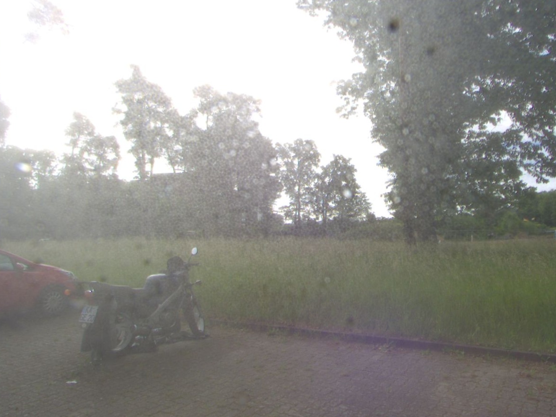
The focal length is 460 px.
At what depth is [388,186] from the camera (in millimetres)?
29527

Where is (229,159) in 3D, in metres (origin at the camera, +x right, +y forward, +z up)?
(-5.78, 57.69, 5.68)

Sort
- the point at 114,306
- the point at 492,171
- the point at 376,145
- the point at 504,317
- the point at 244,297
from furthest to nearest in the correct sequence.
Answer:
the point at 376,145 → the point at 492,171 → the point at 244,297 → the point at 504,317 → the point at 114,306

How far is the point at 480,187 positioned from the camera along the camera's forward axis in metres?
27.0

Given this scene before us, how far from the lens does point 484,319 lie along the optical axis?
20.5 feet

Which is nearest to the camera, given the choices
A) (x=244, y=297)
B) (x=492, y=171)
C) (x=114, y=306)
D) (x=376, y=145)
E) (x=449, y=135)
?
(x=114, y=306)

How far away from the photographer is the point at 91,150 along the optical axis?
7845cm

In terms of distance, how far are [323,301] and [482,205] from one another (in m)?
19.9

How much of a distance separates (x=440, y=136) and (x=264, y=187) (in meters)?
36.0

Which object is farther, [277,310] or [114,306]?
[277,310]

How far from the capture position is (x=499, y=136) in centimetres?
2573

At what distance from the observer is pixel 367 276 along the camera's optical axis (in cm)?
785

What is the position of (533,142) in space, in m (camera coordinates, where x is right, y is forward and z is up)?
(14.11, 24.87, 3.53)

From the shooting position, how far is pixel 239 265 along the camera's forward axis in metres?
8.57

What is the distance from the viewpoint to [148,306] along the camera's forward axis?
237 inches

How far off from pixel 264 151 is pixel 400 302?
48978mm

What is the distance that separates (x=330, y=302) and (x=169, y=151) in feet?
183

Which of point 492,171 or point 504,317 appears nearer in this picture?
point 504,317

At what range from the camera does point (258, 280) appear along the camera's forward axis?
810cm

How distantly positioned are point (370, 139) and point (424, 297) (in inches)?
915

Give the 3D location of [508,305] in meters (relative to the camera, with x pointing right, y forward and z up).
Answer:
(3.26, 6.30, -1.31)

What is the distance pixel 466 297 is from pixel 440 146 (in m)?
15.1
